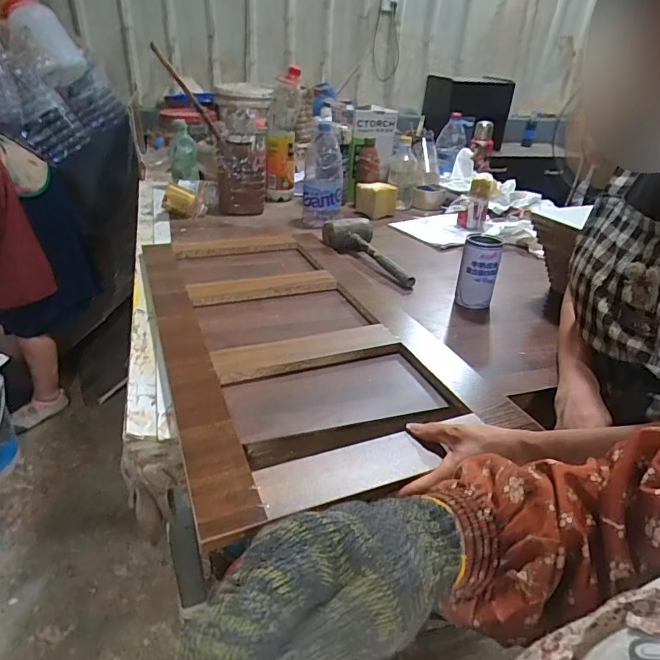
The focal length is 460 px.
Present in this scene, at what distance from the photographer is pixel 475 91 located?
84.89 inches

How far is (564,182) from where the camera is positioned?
2413 millimetres

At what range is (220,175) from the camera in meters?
1.153

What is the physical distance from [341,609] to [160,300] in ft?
2.130

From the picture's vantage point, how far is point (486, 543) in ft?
0.801

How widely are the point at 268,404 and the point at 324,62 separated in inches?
84.03

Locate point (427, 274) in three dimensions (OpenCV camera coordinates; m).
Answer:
(0.195, -0.112, 0.926)

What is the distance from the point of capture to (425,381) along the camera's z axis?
2.028 ft

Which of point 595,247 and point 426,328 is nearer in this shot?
point 595,247

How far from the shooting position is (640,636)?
180 millimetres

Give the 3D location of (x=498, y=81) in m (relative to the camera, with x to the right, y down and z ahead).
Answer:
(0.829, -1.223, 2.271)

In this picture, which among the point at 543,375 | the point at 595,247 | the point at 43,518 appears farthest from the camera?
the point at 43,518

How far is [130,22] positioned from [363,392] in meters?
2.073

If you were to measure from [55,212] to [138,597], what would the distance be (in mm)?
1147

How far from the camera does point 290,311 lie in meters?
0.775

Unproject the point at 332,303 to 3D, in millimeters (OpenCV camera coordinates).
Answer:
(4, -46, 810)

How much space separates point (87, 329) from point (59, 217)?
1.395ft

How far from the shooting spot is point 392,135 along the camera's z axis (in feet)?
4.318

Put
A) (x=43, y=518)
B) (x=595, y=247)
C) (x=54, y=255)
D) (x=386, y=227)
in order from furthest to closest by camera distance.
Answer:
(x=54, y=255) → (x=43, y=518) → (x=386, y=227) → (x=595, y=247)

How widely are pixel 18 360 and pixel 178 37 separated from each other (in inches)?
56.64

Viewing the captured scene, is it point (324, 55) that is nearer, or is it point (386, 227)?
point (386, 227)

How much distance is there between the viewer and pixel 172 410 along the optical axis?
536mm

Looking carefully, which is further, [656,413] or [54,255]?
[54,255]
